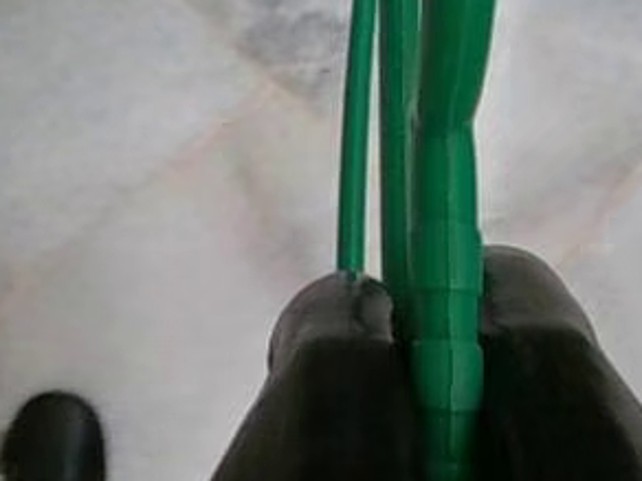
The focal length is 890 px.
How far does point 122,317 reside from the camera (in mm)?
621

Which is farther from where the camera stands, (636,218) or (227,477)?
(636,218)

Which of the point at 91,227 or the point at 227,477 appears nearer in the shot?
the point at 227,477

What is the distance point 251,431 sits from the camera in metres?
0.065

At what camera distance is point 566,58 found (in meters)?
0.681

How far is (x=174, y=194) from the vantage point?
0.632 m

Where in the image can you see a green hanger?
(443,86)

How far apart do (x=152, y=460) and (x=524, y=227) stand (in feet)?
1.053

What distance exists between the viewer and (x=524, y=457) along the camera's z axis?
2.34 inches

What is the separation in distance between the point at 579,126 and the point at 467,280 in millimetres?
642

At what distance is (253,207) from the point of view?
0.641 meters

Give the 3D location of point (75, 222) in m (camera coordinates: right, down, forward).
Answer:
(-0.170, -0.012, 0.620)

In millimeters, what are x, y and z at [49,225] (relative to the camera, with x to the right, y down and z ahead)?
(-188, -10, 617)

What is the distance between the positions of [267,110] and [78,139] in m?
0.134

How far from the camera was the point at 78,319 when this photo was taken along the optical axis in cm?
61.6

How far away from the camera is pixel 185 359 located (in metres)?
0.625

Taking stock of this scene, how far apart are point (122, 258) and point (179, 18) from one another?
17.2cm

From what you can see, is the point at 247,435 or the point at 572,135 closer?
the point at 247,435
